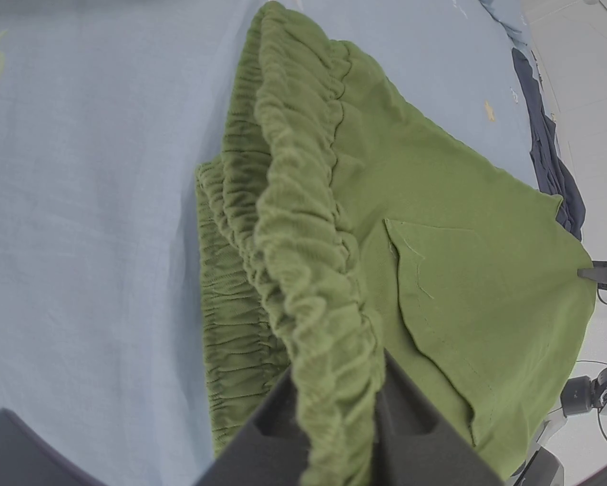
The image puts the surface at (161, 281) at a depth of 103 mm.
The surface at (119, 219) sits 95 mm from the camera.
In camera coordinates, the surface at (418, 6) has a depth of 208 mm.
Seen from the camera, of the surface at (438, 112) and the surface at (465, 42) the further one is the surface at (465, 42).
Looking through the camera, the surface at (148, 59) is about 96 mm away.
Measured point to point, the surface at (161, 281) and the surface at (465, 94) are 354 mm apart.
